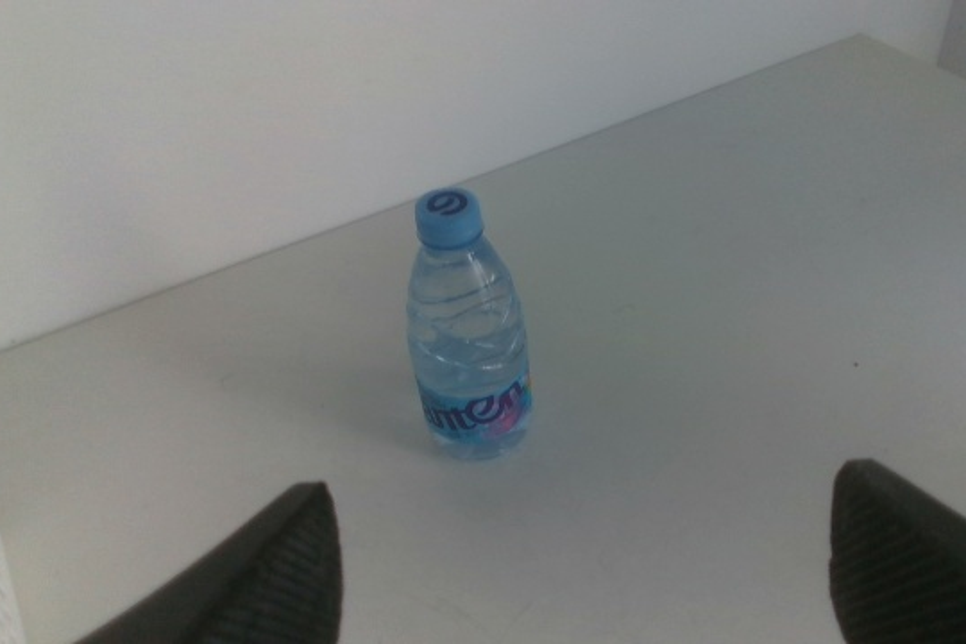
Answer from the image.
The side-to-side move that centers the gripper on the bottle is 55 mm left.
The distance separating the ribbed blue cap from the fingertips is 281 mm.
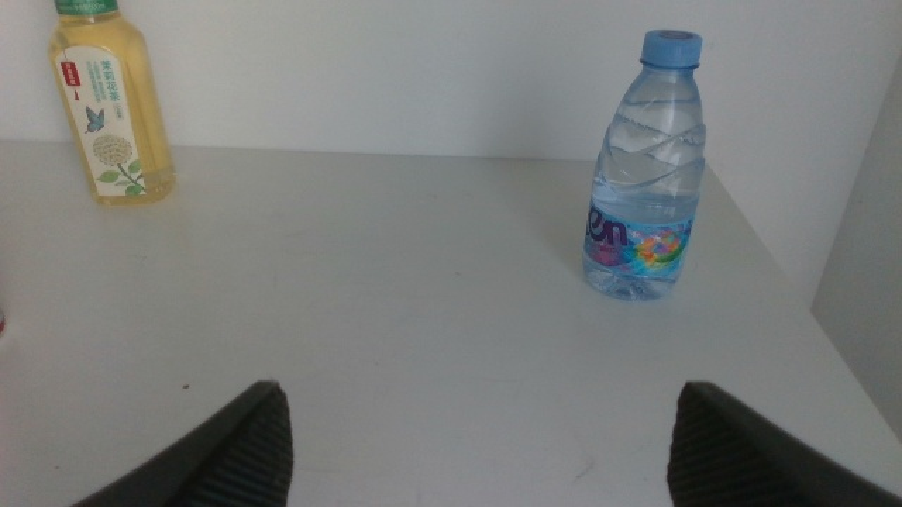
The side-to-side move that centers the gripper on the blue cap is 111 mm right.
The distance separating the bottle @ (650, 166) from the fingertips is 297 mm.
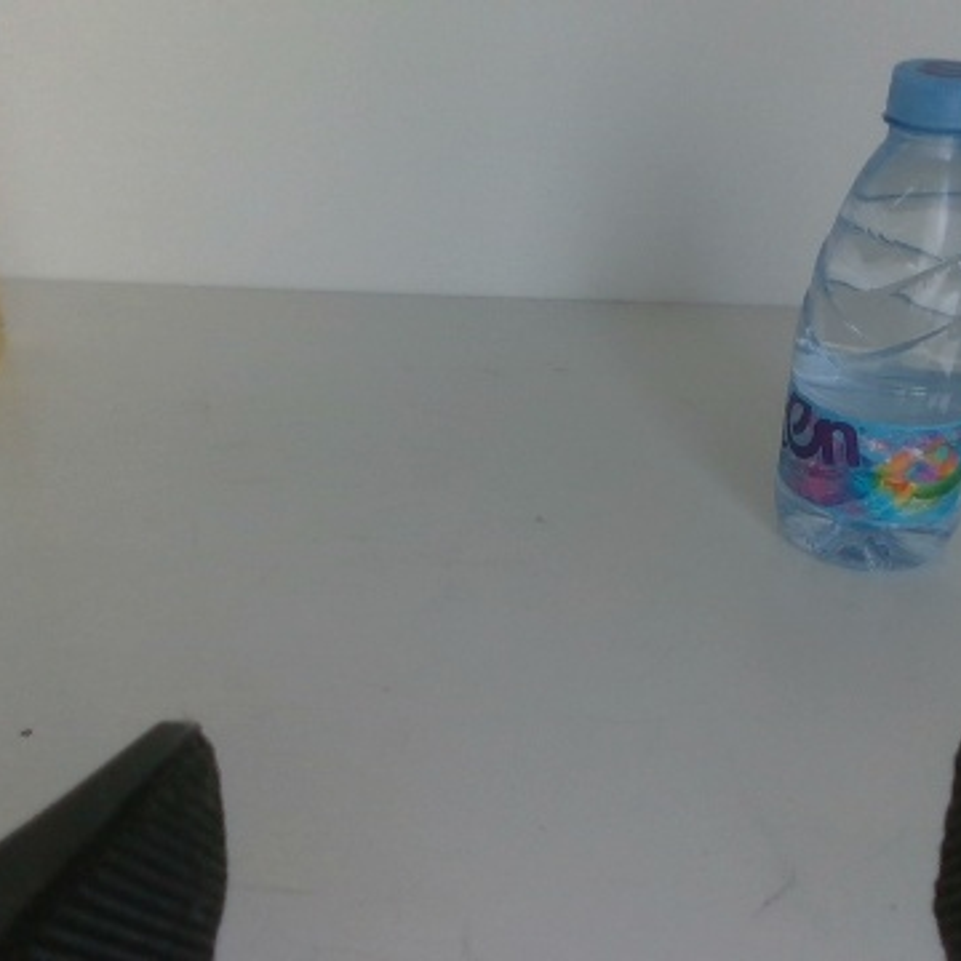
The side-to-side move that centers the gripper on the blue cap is 111 mm right.
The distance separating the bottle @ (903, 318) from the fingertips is 298 mm.
